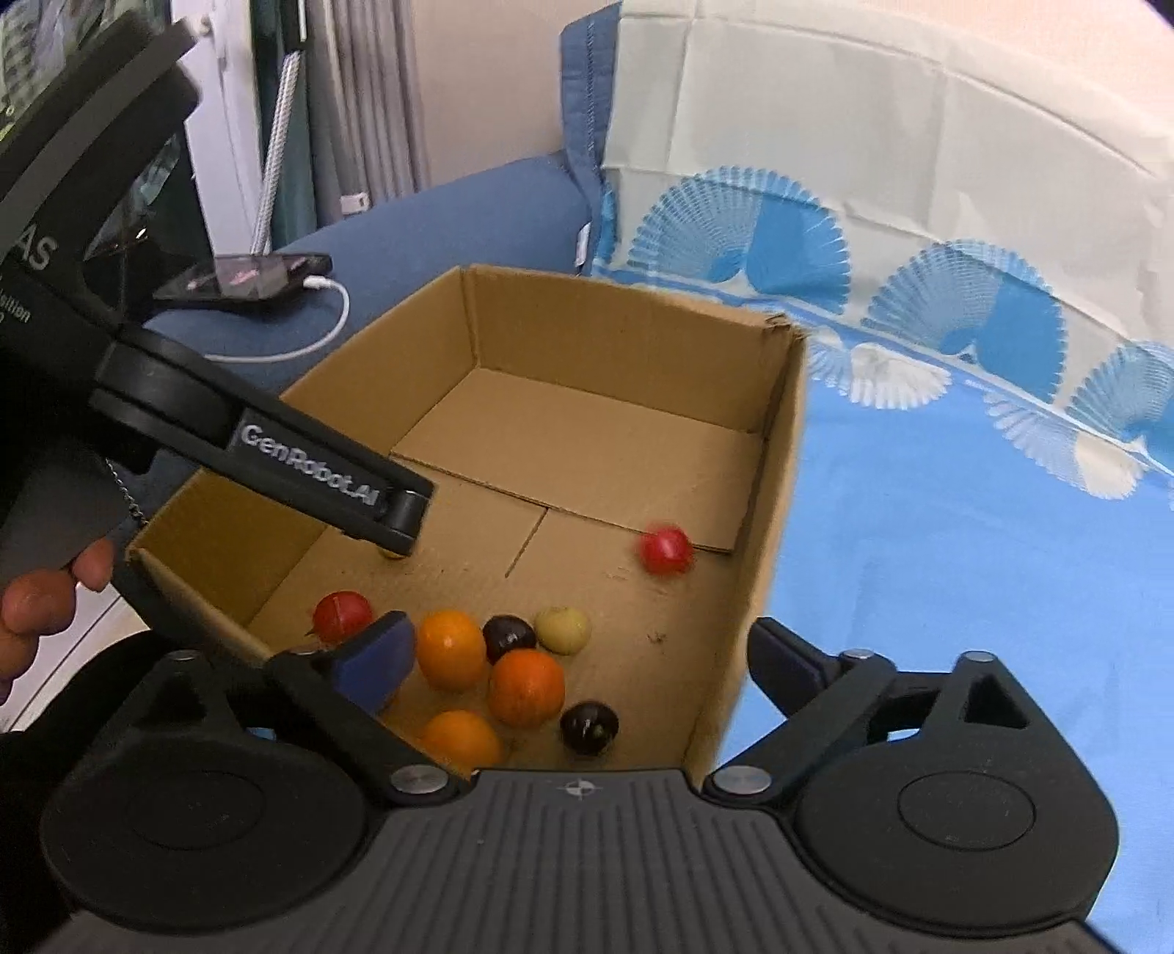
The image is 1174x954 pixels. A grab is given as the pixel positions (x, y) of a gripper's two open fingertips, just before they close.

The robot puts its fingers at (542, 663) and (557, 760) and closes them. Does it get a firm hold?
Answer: No

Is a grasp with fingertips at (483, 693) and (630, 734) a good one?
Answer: Yes

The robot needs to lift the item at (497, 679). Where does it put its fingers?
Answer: [[525, 757], [570, 666]]

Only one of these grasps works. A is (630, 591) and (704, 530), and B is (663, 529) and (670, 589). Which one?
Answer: B

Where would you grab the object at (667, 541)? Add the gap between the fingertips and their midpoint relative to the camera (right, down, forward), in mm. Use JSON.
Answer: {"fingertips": [[659, 600], [674, 520]], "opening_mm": 64, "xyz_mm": [51, 40, 329]}

